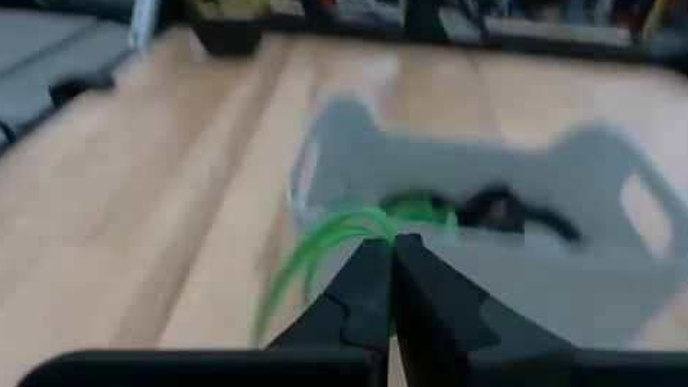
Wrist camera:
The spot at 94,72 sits 485 mm from the camera.
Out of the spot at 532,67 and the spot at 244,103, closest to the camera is the spot at 244,103.
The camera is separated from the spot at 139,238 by 296 mm.
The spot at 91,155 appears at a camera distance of 368 mm.
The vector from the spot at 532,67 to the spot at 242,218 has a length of 475 mm.
